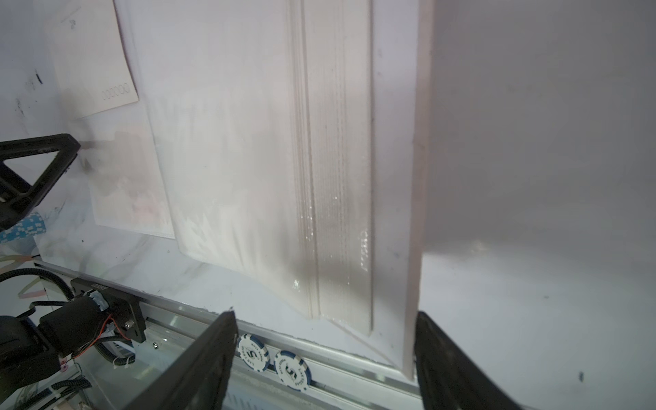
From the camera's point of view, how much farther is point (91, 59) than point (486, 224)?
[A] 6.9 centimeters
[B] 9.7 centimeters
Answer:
B
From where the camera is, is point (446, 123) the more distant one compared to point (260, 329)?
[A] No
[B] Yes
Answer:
A
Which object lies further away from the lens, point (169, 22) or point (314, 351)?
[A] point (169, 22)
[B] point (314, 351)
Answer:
B
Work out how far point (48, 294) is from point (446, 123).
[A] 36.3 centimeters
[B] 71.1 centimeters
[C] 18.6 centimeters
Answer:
B
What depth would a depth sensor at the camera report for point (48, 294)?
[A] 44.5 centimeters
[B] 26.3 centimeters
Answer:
A
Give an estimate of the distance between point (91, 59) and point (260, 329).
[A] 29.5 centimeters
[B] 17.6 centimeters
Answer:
A
